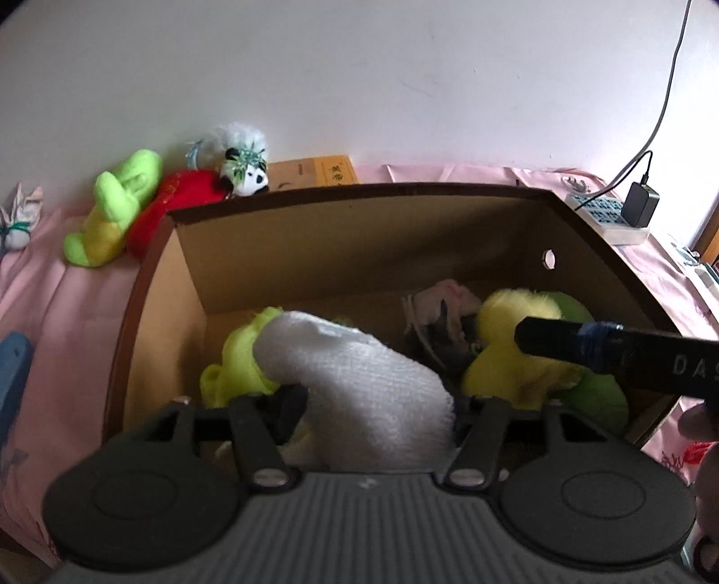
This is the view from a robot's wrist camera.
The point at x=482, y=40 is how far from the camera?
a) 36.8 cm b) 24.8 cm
a

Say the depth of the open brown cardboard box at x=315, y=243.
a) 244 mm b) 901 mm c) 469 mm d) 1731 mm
a

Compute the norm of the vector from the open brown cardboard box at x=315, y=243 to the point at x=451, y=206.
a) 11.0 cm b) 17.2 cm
a

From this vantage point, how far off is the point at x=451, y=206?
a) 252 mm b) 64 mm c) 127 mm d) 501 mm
a

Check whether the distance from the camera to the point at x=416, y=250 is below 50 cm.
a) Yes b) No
a

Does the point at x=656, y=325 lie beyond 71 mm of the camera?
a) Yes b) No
a

